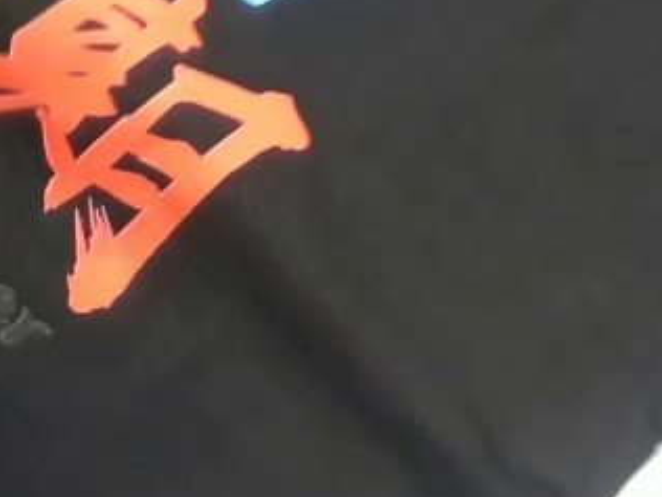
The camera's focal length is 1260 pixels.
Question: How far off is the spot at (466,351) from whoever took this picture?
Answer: The z-distance from the camera to the spot at (466,351) is 11.4 inches.

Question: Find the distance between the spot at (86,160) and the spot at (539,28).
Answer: The segment joining the spot at (86,160) and the spot at (539,28) has a length of 4.2 inches.

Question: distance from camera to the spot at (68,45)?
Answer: Relative to the camera, the spot at (68,45) sits at a depth of 10.8 inches.

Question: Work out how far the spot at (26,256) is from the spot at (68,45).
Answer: The spot at (26,256) and the spot at (68,45) are 1.9 inches apart.

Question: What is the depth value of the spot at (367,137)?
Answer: The spot at (367,137) is at a depth of 11.3 inches.

